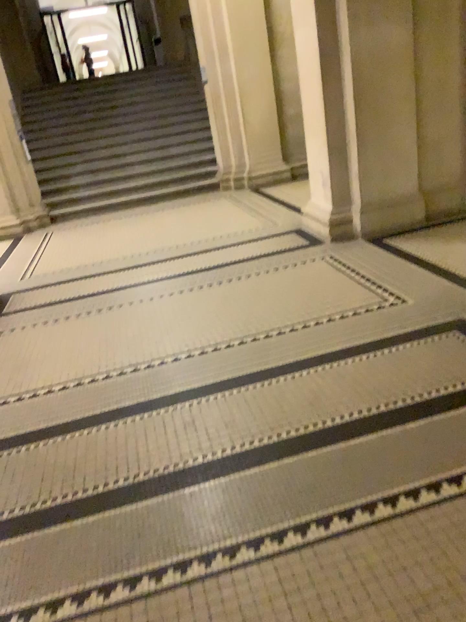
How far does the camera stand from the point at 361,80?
13.5 feet

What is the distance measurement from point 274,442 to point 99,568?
2.71 ft

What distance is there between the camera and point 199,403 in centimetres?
254

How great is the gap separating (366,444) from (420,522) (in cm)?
43

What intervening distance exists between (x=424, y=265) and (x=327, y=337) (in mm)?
1341

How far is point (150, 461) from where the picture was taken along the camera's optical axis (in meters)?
2.17

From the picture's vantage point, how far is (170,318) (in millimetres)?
3656

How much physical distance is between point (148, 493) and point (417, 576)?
1.00m

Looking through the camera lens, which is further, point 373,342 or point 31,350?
point 31,350

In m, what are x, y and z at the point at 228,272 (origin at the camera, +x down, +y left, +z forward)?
(-0.28, 0.03, 4.45)

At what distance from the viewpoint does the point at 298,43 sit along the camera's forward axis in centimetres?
426

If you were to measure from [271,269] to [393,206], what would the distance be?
1239 mm

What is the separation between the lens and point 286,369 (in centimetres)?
272

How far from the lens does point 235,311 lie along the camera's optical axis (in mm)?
3586

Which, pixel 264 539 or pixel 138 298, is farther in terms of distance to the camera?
pixel 138 298

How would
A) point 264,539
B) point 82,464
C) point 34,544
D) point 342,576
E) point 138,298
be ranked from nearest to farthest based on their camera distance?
point 342,576 → point 264,539 → point 34,544 → point 82,464 → point 138,298

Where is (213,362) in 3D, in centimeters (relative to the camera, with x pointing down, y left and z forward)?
(33, 10, 293)

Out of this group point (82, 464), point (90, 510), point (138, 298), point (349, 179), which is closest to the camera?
point (90, 510)

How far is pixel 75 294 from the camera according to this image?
15.0 ft

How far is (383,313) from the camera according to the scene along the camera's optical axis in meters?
3.19

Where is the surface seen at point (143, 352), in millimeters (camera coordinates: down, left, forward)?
(298, 550, 3205)

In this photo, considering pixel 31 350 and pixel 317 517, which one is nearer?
pixel 317 517

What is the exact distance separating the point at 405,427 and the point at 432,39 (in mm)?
3536
